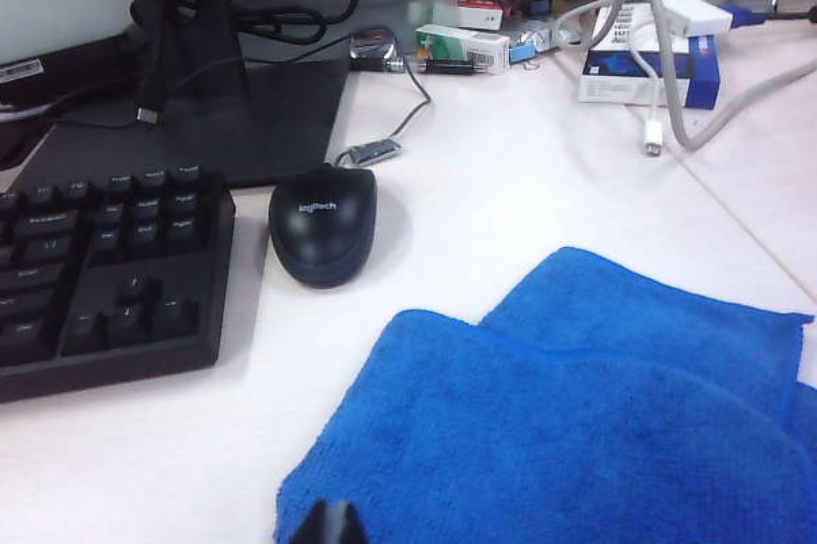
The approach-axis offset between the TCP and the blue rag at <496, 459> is 9.2 centimeters.
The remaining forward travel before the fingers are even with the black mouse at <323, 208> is 24.0 centimeters.
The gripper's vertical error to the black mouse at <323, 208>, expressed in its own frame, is 5.6 centimeters down.
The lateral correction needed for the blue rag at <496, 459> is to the right.
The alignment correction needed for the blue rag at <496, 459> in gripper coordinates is 4.4 centimeters right and 8.6 centimeters down.
